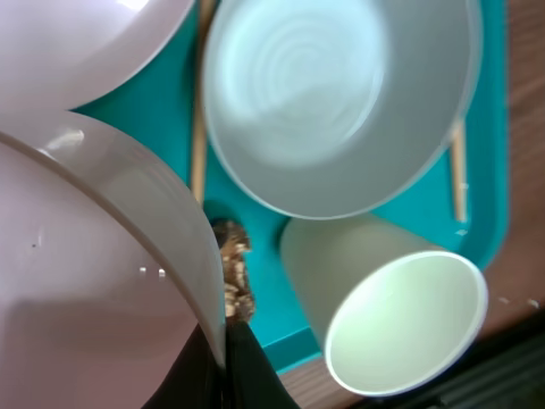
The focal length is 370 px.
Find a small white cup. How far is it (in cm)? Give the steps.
Location: (408, 330)
Opposite edges: (359, 216), (430, 380)
Span in pixels = √((430 − 359)² + (380 − 216)²) = 179 px
Physical span ≈ 8.2 cm
Depth = focal length × physical span ÷ span in pixels = 370 × 8.2 ÷ 179 = 16.9 cm
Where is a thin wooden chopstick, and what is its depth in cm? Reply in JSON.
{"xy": [198, 140], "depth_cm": 18.8}
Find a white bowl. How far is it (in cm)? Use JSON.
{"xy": [342, 77], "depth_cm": 18.9}
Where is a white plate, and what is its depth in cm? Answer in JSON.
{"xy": [1, 55], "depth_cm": 15.5}
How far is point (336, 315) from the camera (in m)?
0.15
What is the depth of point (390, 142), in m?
0.19
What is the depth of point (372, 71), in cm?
18.9
